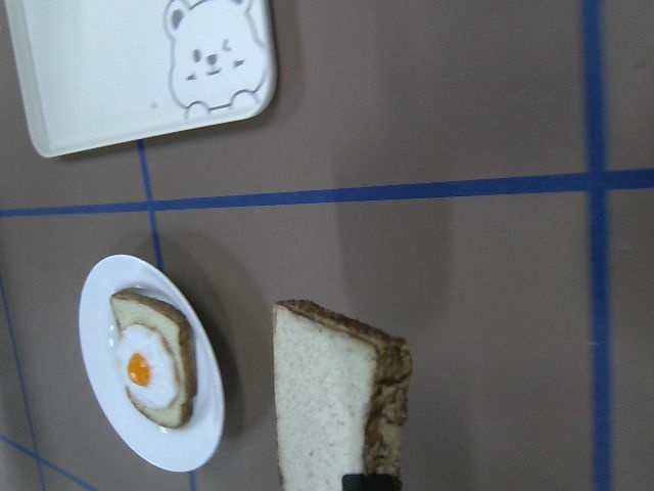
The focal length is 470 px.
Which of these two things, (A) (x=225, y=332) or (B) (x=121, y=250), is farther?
(B) (x=121, y=250)

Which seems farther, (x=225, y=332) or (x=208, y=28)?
(x=225, y=332)

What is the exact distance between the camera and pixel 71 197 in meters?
0.560

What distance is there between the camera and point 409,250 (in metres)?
0.324

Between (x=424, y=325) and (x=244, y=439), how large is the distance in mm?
235

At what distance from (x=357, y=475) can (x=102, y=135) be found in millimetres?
461

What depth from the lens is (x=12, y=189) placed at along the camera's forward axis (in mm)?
643

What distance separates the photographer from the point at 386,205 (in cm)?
32.8

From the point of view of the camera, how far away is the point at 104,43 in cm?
47.0

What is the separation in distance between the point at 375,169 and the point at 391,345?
0.185 m

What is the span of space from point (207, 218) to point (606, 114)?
31.8cm

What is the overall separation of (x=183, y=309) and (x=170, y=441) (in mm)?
157

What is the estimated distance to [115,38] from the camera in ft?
1.508

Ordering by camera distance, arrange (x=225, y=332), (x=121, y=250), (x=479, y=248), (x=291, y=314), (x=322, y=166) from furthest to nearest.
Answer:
1. (x=121, y=250)
2. (x=225, y=332)
3. (x=322, y=166)
4. (x=479, y=248)
5. (x=291, y=314)

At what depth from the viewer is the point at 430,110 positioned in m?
0.299

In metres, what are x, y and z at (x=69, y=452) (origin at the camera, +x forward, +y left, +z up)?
(0.684, 0.375, -0.303)

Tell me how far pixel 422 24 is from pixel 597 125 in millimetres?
119

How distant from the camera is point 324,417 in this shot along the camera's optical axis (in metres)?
0.183

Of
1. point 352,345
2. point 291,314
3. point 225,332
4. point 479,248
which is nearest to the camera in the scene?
point 352,345

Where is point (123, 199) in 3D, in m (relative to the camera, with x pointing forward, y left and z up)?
(0.501, 0.217, 0.047)

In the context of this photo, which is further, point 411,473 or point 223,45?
point 223,45

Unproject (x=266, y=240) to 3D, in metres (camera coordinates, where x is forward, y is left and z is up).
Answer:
(0.395, 0.052, 0.003)

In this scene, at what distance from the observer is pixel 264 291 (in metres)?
0.407
